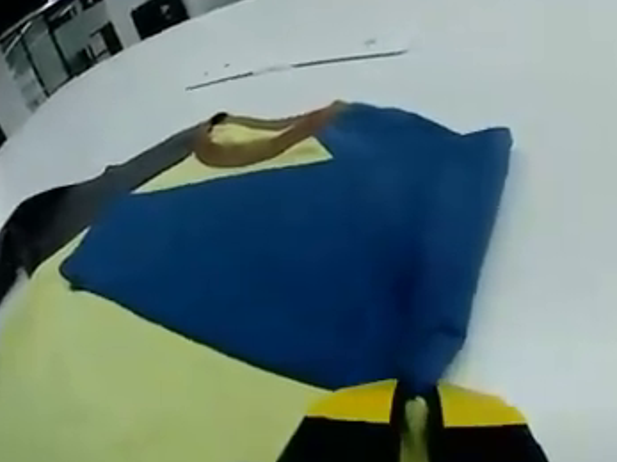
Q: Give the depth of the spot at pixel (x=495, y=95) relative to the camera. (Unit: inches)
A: It's about 8.8 inches away.
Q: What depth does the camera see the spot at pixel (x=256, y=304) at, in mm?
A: 158 millimetres.
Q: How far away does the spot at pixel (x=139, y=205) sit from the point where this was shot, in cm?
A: I'd estimate 25.2 centimetres.
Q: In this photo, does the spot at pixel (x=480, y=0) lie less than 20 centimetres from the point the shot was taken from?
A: no
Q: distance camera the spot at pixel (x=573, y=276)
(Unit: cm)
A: Its depth is about 12.6 centimetres.
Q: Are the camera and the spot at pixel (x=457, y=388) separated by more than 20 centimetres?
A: no
